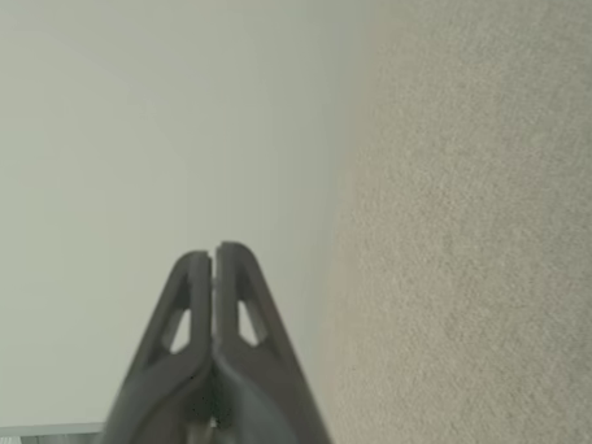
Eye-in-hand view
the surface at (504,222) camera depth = 235 mm
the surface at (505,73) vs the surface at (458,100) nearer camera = The surface at (505,73)
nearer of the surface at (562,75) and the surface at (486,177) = The surface at (562,75)
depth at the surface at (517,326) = 230 mm
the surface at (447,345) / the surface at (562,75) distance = 127 mm
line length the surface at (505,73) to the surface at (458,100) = 36 mm
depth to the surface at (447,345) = 282 mm
